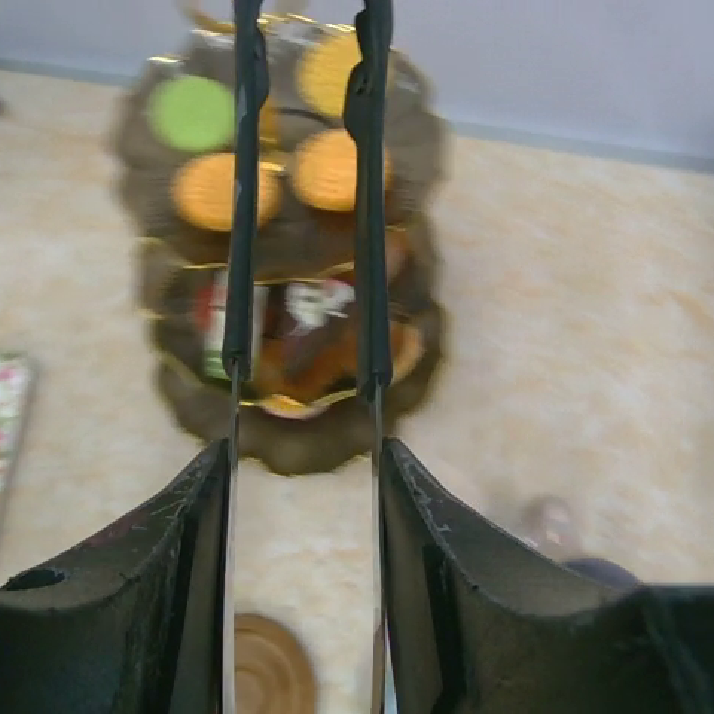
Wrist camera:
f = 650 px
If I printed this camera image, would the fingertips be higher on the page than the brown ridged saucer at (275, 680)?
yes
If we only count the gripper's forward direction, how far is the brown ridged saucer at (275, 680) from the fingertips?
around 1.5 in
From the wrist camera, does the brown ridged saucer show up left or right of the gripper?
left
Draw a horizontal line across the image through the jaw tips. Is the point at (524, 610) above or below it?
below
